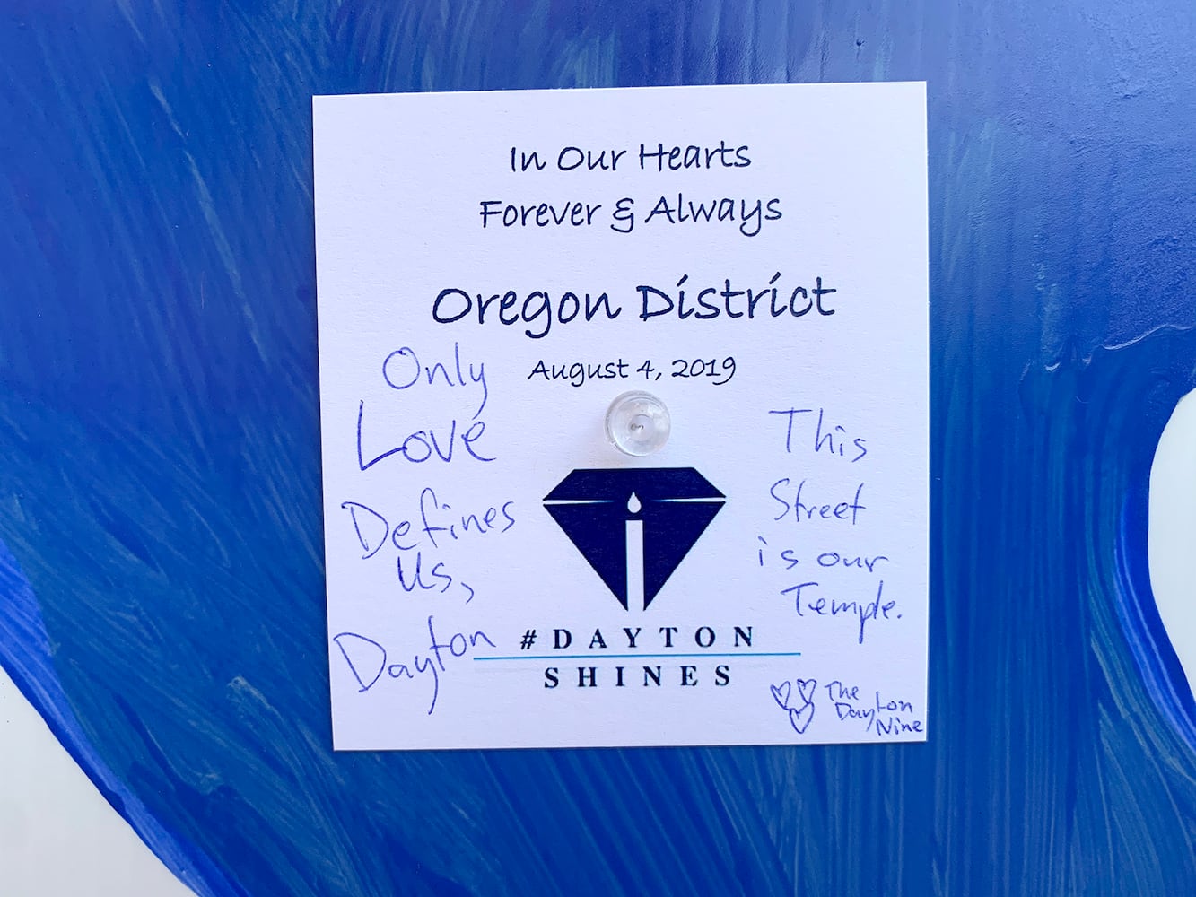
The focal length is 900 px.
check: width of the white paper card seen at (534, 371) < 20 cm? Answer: Yes.
